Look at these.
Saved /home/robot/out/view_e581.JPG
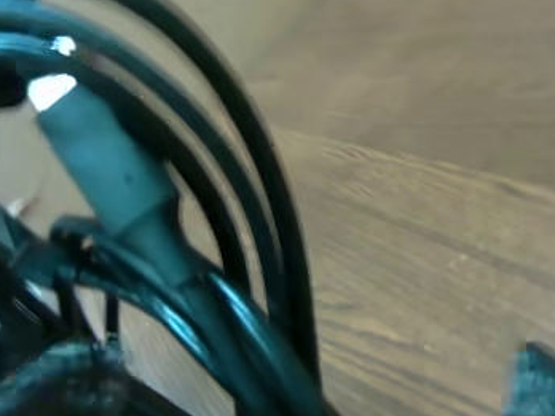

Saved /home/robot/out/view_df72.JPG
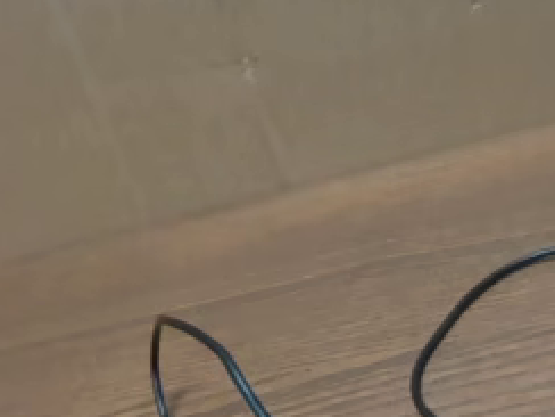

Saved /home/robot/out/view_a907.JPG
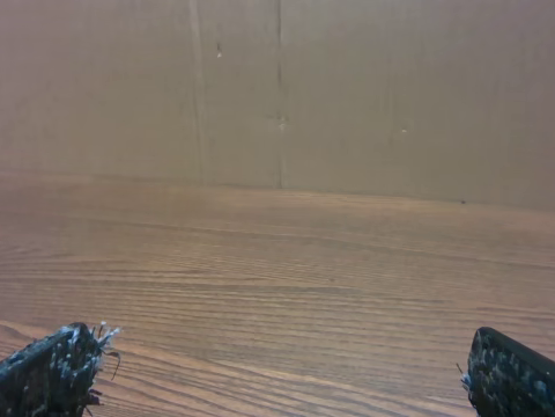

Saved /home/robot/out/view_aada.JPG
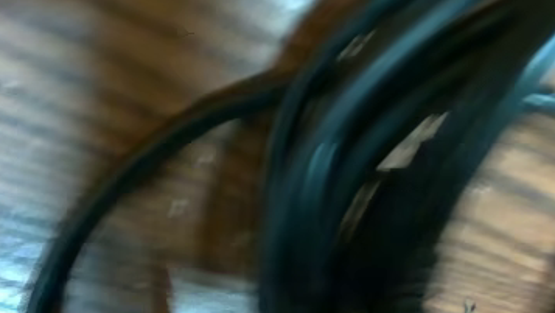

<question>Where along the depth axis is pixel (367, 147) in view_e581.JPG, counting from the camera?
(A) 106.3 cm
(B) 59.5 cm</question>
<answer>(B)</answer>
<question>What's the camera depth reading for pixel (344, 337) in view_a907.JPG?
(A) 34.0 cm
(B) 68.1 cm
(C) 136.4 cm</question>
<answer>(A)</answer>
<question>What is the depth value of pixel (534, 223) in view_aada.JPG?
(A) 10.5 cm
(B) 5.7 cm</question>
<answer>(A)</answer>
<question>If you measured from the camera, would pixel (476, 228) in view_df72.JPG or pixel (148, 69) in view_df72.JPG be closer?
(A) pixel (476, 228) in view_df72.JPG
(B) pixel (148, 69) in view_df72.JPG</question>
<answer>(A)</answer>
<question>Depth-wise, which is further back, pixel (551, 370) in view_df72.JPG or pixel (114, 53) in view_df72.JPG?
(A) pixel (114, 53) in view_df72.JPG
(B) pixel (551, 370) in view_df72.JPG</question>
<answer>(A)</answer>
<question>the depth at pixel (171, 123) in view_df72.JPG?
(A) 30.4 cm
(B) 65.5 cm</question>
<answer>(B)</answer>
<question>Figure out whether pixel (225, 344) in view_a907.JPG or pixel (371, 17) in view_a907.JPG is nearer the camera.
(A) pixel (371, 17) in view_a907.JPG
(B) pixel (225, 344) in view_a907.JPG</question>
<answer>(B)</answer>
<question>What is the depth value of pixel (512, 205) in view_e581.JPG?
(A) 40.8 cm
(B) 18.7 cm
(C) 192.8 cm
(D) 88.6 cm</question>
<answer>(A)</answer>
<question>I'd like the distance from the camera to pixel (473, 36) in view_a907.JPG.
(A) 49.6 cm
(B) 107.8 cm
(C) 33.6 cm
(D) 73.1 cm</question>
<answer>(A)</answer>
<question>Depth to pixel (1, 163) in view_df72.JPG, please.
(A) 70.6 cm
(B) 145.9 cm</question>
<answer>(A)</answer>
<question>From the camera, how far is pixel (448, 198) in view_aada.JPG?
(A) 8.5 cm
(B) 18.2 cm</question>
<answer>(A)</answer>
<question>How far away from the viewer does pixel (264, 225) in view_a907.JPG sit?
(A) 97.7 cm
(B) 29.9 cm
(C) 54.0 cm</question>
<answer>(C)</answer>
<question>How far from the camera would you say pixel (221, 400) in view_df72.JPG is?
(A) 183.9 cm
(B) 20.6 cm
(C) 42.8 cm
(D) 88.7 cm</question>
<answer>(C)</answer>
